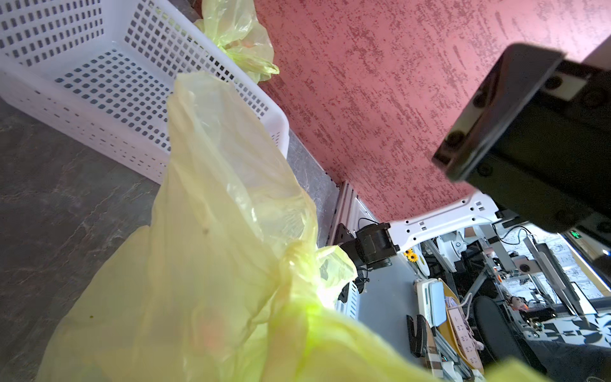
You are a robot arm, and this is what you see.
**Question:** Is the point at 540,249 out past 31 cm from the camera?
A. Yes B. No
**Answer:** A.

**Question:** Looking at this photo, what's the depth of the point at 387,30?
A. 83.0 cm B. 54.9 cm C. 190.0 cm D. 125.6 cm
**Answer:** B.

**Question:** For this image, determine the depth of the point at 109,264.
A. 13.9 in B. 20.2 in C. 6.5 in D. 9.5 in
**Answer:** D.

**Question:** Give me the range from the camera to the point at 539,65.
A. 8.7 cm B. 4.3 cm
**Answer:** A.

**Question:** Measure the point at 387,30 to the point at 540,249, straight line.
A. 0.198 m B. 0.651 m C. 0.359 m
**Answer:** B.

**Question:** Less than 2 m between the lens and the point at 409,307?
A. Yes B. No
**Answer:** A.

